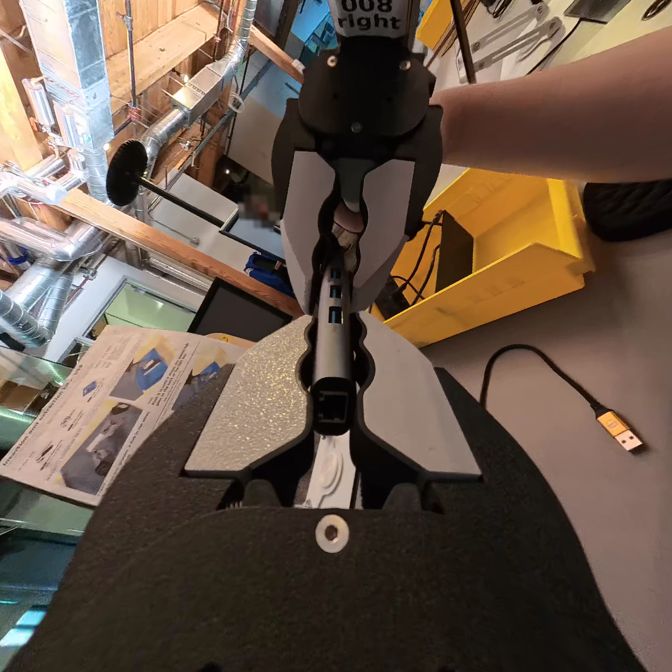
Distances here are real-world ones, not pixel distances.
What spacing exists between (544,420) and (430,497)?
0.955 ft

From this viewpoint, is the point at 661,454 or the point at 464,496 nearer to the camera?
the point at 464,496

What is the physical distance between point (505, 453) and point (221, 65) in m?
6.65

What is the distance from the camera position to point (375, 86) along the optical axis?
154mm

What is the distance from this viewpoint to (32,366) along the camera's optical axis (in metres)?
2.35

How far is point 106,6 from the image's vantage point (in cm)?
284.3

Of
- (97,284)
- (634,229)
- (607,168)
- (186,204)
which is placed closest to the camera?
(607,168)

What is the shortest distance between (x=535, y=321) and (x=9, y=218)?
4323 millimetres

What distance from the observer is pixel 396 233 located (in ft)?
0.50

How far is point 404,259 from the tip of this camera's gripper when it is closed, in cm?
46.7

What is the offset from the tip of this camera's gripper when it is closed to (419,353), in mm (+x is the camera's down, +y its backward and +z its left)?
(15, 43, -31)

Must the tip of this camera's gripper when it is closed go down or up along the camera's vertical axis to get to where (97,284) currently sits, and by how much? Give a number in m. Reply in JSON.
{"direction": "up", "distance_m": 0.645}

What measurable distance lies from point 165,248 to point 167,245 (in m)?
0.04

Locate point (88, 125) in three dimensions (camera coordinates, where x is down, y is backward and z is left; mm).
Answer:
(-1712, -2289, 2011)

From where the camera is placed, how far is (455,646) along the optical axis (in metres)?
0.04

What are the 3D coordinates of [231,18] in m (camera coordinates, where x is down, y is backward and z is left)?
(-5.101, -4.523, 1.682)

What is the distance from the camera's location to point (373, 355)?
0.324ft

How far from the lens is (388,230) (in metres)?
0.15

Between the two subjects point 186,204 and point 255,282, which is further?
point 255,282

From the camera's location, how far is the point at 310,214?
15.7cm

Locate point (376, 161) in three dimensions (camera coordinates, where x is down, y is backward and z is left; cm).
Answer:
(-10.4, -16.8, -2.4)

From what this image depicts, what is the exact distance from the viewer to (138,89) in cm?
344.5

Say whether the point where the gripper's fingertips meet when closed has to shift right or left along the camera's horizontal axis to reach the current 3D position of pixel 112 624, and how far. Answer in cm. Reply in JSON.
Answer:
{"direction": "left", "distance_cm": 3.0}

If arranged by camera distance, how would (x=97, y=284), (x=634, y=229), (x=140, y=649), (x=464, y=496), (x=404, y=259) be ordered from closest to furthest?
1. (x=140, y=649)
2. (x=464, y=496)
3. (x=634, y=229)
4. (x=404, y=259)
5. (x=97, y=284)

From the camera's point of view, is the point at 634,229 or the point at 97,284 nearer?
the point at 634,229

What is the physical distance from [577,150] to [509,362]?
217mm

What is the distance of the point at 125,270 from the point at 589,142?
473.2 centimetres
